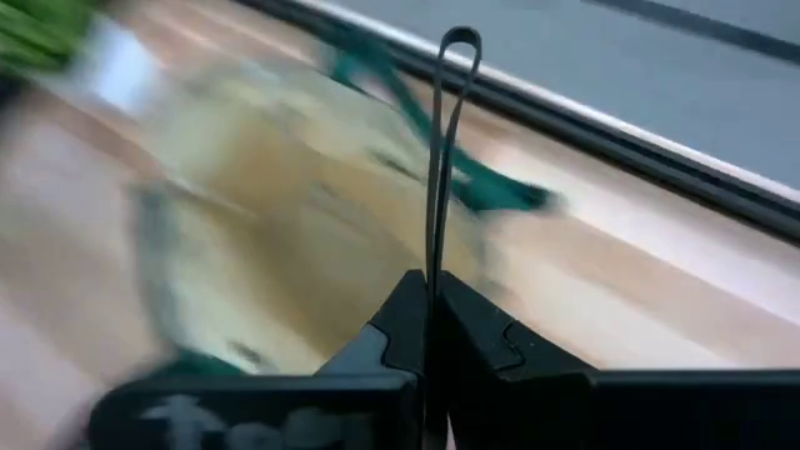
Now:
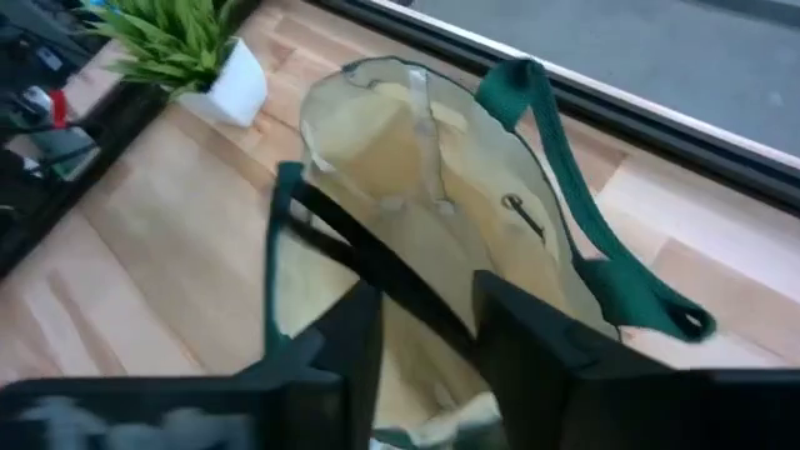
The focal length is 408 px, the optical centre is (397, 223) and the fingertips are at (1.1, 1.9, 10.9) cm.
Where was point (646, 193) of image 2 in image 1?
[527, 165]
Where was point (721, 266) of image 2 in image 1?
[598, 232]
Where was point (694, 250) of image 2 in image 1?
[573, 218]
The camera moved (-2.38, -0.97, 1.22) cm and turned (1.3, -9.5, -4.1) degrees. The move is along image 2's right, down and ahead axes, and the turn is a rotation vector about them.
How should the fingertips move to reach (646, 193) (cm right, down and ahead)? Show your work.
In image 1: (527, 165)
Lens distortion: small, but the parallax is too slight for a reliable depth
Depth ≈ 29.6 cm
Right of the camera ≈ 18.3 cm
Down from the camera ≈ -2.2 cm
From the fingertips = (right, down, depth) − fingertips = (18.3, -2.2, 29.6) − (1.1, 1.9, 10.9) = (17.2, -4.1, 18.7) cm
Between the fingers? no
